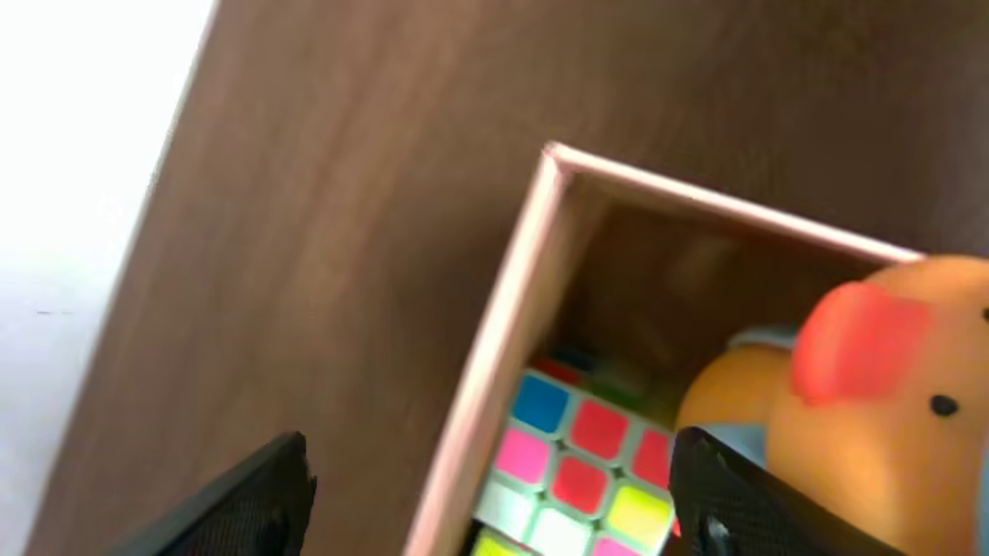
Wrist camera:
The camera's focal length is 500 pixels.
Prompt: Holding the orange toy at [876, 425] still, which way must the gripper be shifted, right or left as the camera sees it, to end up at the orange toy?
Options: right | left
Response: right

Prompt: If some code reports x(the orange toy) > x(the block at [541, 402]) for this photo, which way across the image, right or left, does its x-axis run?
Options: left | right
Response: right

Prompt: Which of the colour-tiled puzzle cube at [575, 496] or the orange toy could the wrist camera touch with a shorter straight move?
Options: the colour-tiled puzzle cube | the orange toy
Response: the orange toy

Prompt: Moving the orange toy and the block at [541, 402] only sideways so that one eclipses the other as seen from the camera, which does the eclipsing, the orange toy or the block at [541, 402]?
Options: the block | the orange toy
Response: the orange toy

